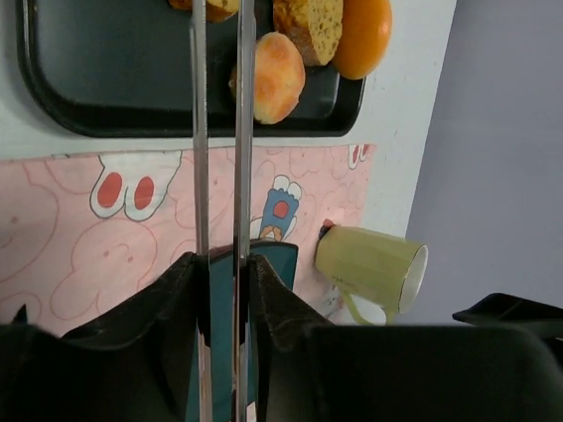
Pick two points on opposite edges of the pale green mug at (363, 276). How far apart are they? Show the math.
True size ≈ 11.9 cm
Edges: (315, 264), (418, 290)
Size in pixels = √((418 - 315)² + (290 - 264)²) = 106 px
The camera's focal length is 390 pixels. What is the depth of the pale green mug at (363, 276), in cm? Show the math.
Depth = focal length × true size / size in pixels = 390 × 11.9 / 106 = 43.8 cm
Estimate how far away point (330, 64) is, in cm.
39.6
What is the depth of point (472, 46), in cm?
69.4
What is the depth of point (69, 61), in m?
0.202
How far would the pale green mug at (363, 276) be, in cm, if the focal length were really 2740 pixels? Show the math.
Depth = focal length × true size / size in pixels = 2740 × 11.9 / 106 = 307.6 cm
